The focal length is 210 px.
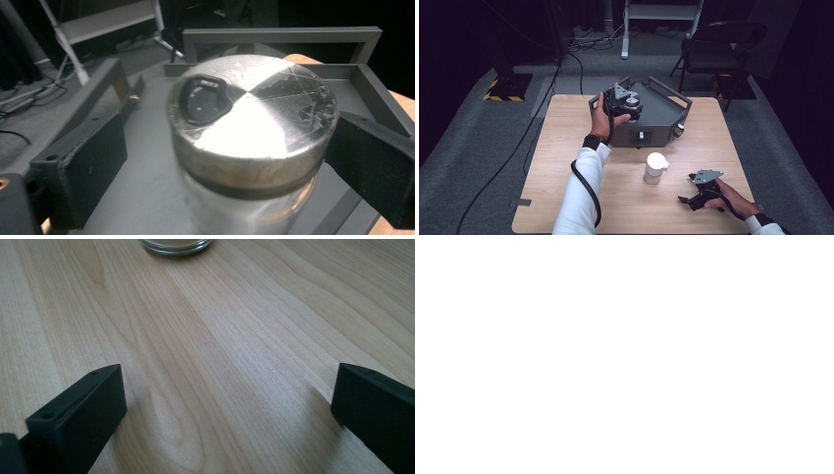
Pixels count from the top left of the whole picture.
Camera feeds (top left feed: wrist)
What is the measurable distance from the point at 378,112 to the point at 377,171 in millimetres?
145

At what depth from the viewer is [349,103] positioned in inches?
8.06

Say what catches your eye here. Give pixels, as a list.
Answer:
- round metal lid (251,122)
- glass jar (244,209)
- black insert (203,98)

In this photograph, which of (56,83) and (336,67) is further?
(56,83)

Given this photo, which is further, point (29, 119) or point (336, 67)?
point (29, 119)

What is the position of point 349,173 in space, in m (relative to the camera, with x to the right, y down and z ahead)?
(0.051, 0.020, 0.076)

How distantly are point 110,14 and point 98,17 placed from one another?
97mm

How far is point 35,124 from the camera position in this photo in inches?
52.56

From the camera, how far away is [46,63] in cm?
174.6

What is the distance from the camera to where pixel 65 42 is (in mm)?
1438

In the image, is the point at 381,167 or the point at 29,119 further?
the point at 29,119

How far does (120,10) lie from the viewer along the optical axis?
173.7 cm

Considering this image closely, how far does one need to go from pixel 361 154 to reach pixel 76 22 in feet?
6.276

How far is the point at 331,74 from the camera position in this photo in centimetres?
23.0

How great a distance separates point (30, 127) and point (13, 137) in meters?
0.098

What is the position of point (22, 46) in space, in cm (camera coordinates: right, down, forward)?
(-138.1, -53.3, 157.7)

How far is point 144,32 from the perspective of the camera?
212.7 centimetres

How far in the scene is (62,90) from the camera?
158.8 cm
